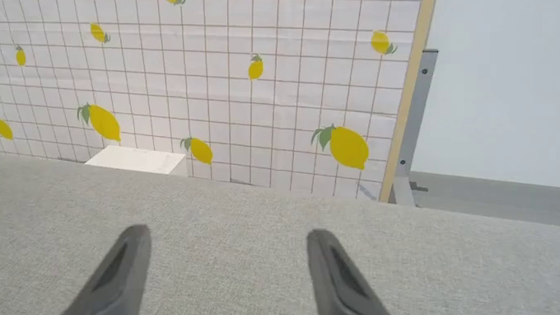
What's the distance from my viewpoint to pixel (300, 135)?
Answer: 897 mm.
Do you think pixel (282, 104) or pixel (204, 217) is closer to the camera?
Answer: Pixel (204, 217).
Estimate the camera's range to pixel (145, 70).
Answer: 900 mm.
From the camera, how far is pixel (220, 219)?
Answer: 349 mm.
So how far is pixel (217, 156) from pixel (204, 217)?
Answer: 617 mm.
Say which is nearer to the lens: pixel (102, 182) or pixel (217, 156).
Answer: Pixel (102, 182).
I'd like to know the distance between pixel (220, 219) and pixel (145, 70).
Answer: 653 mm.
